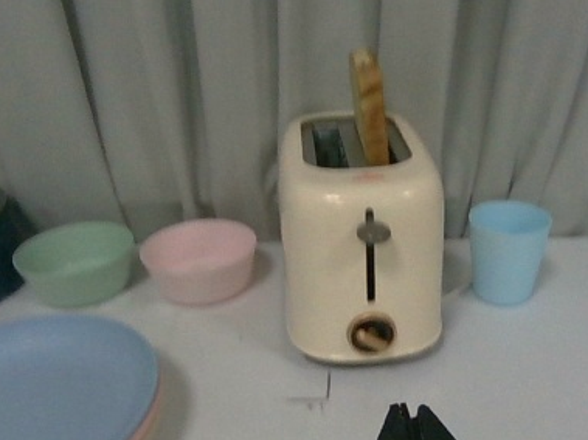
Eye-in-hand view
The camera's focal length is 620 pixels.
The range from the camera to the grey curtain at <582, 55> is 585 millimeters.
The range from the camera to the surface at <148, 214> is 720 millimeters.
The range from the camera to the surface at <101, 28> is 623 millimeters.
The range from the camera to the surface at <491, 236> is 552 millimeters.
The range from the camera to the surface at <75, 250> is 693 millimeters.
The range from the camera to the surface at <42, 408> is 482 millimeters.
